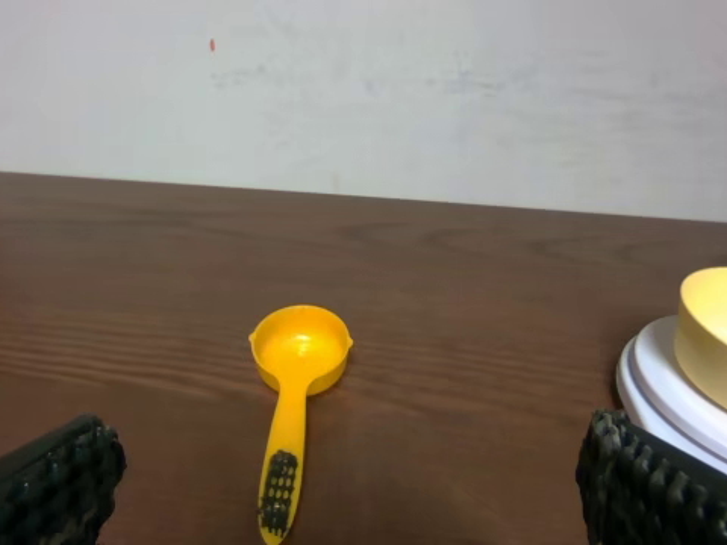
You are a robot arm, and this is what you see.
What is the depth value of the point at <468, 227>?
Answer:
Along the camera's viewing axis, the point at <468, 227> is 53.7 cm out.
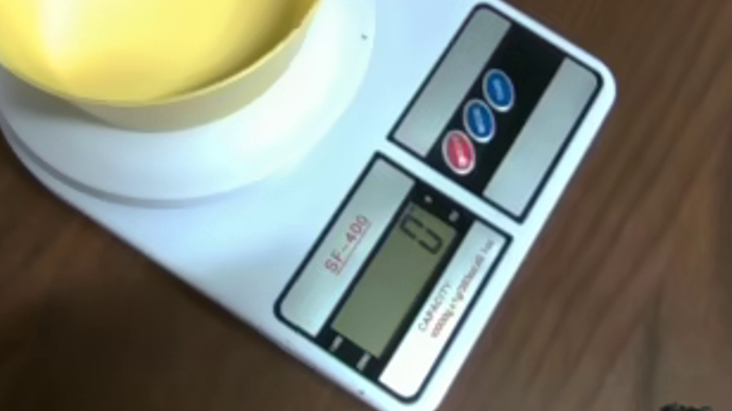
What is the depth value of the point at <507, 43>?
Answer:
Along the camera's viewing axis, the point at <507, 43> is 28.9 cm out.
